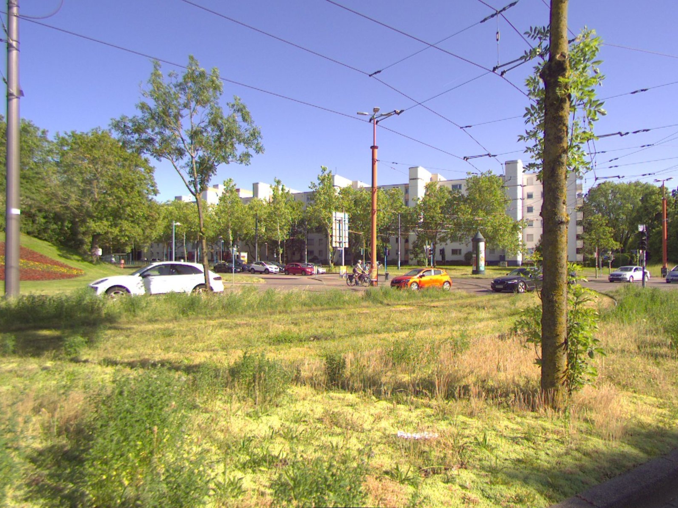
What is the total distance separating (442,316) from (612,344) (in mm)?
4004

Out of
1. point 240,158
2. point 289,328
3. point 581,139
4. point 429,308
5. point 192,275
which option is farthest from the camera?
point 192,275

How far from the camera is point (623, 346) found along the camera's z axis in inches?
247

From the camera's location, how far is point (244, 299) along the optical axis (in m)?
11.4

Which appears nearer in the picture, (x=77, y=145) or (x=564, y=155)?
(x=564, y=155)

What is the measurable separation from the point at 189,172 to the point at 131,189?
22366 mm

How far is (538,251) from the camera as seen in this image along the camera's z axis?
12.2ft

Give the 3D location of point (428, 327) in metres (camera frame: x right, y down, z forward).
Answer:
(1.77, 1.39, 8.15)

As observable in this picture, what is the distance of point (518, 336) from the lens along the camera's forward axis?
21.3ft

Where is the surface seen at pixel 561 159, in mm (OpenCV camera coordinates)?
(1971, -803, 3653)

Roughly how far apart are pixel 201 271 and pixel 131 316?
6.86m

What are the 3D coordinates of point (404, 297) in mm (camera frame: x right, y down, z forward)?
(2445, 1543, 15360)

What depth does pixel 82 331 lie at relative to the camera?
7.48m

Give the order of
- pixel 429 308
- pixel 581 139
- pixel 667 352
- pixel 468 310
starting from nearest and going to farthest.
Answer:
pixel 581 139
pixel 667 352
pixel 468 310
pixel 429 308

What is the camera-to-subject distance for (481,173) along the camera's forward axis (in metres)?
67.0

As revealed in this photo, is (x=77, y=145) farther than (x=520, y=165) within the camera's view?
Yes

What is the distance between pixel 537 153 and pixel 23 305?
386 inches

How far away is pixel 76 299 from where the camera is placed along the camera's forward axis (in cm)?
925

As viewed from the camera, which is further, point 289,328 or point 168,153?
point 168,153

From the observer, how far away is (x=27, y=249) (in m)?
32.0

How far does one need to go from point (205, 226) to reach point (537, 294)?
12.2 metres

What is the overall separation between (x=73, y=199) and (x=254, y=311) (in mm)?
33394

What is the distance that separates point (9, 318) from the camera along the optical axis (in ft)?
26.9
